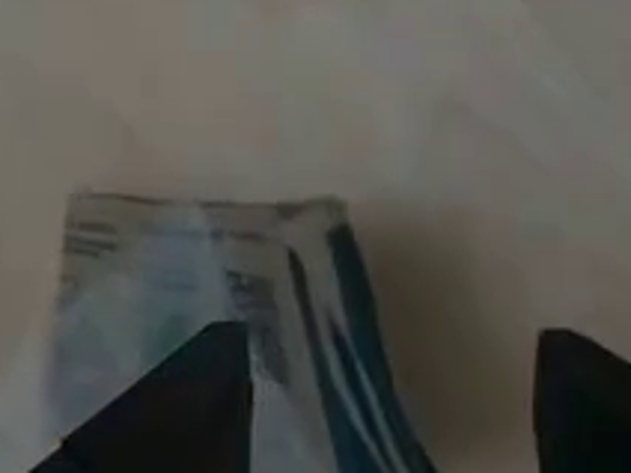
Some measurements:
1. Please estimate how far the point at 480,227 lies from the point at 75,245. (Unit: centimetres)
Roughly 9.4 centimetres.
2. Compute the depth of the point at 608,111 in camera coordinates. (Unit: centimetres)
Roughly 16.8 centimetres.
3. Give me the range from the camera to the point at 602,260. (Unit: centimetres)
Roughly 16.9 centimetres.
4. Work out whether the point at 75,245 or the point at 489,316 is the more distant one.
The point at 75,245.
5. Of the point at 153,22 and the point at 480,227, which sits deeper in the scene?
The point at 153,22.
6. depth of the point at 400,123
(Unit: centimetres)
Roughly 18.6 centimetres.
7. If I drew a straight line from the point at 602,260 to the point at 400,123, how long would it be, in centimetres?
Roughly 4.6 centimetres.
